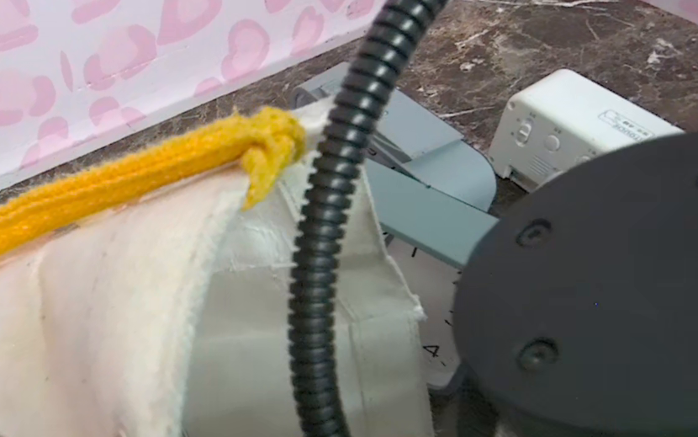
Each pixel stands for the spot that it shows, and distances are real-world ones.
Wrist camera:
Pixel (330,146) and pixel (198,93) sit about 52 centimeters from each other.
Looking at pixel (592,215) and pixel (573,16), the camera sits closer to pixel (592,215).
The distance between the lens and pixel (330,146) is 10 centimeters.
